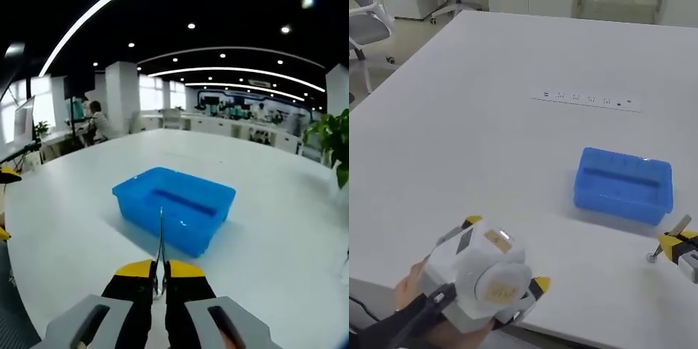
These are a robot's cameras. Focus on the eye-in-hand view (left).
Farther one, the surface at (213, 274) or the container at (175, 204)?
the container at (175, 204)

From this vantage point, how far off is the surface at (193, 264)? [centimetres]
16.7 cm

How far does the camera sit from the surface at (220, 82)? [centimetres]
507.6 cm

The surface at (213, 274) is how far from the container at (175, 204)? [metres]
0.150 m

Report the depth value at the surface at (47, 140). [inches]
58.3 in

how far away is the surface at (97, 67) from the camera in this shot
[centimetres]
344.8 cm

